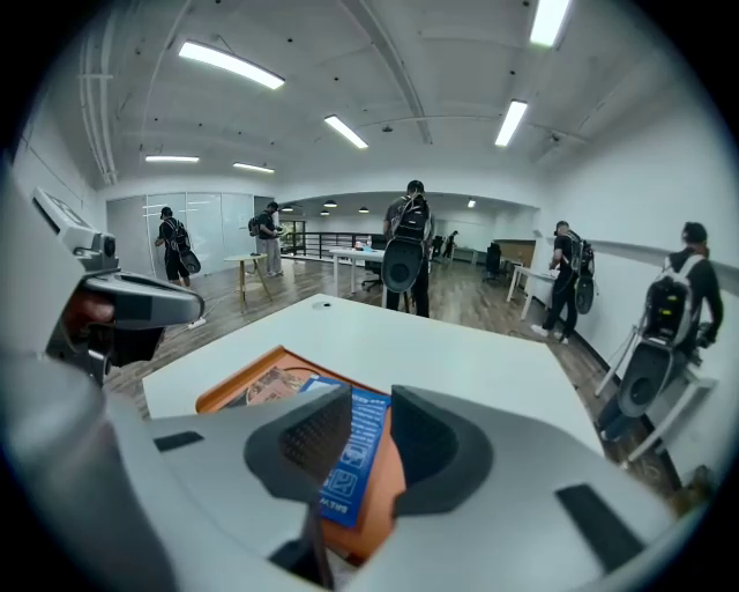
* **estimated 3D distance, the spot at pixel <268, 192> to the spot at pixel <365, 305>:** 21.0 feet.
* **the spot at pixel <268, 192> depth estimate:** 15.4 feet.
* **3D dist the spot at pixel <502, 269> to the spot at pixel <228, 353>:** 18.0 feet.
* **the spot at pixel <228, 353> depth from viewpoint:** 1.0 feet.
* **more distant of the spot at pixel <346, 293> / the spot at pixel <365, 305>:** The spot at pixel <346, 293>.
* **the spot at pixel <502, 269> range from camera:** 13.4 feet.
